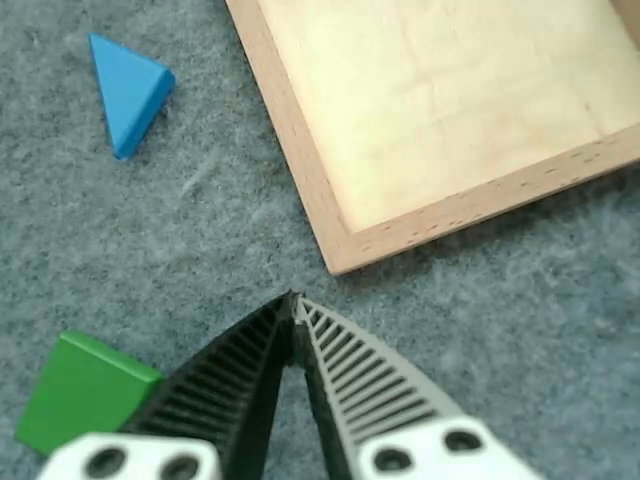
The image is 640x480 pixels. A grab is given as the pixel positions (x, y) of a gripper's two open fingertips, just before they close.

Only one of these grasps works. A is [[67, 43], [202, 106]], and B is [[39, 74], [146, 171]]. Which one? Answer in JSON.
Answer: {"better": "A", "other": "slips"}

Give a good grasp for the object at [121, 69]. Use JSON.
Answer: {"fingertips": [[59, 86], [216, 88]]}

